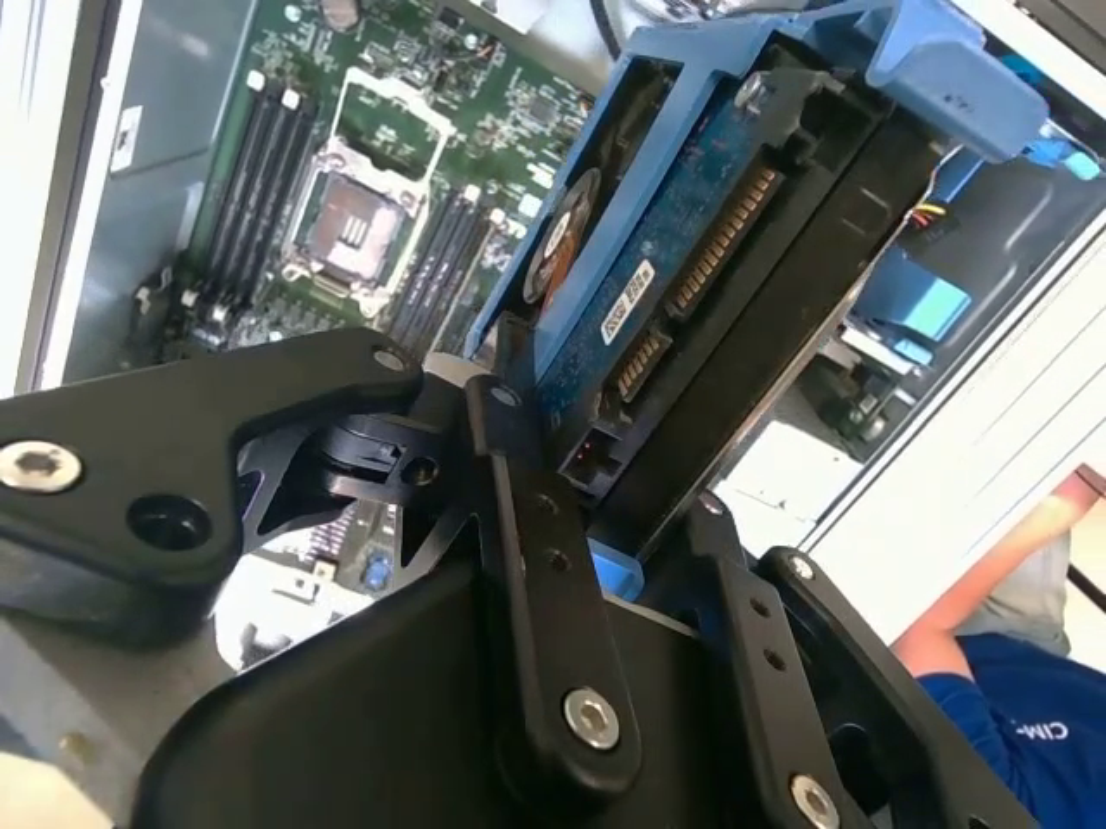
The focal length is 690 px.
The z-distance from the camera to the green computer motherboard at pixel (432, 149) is 43.2cm.
